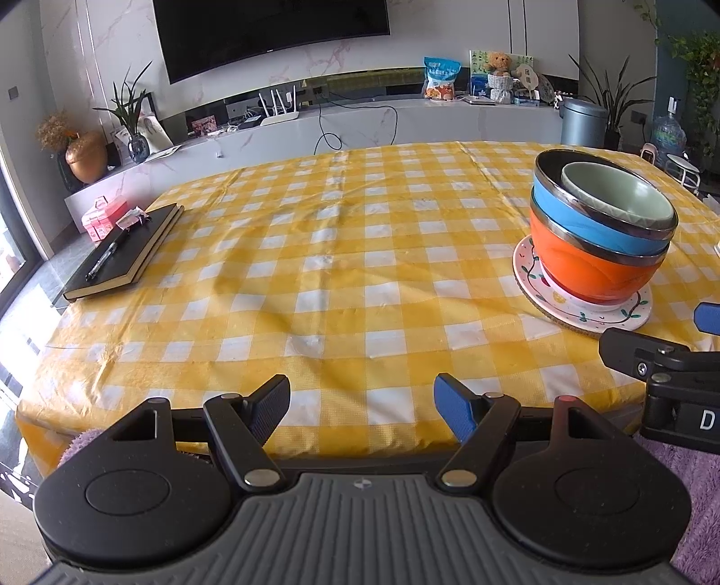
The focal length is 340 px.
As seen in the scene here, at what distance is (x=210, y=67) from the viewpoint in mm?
1307

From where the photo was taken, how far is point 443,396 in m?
0.128

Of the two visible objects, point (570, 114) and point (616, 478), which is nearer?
point (616, 478)

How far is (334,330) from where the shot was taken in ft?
0.886

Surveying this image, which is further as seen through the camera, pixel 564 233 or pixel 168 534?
pixel 564 233

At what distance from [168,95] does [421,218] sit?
193.5cm

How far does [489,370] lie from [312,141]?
1554mm

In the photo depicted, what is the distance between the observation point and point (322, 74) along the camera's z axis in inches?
58.20

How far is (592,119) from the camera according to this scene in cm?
115.5

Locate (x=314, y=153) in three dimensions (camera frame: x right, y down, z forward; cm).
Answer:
(-22.8, -72.3, 153.1)

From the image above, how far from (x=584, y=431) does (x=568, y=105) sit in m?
1.806

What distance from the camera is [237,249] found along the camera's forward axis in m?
0.379

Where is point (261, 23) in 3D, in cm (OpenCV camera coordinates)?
(-49.2, -137.0, 118.0)

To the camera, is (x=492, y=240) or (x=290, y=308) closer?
(x=290, y=308)

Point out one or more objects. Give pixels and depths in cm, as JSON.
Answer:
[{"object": "television", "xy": [269, 35], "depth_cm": 123.4}]

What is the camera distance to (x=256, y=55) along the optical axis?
4.267ft

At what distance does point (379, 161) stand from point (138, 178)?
170.6cm

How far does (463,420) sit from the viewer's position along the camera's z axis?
10.5cm
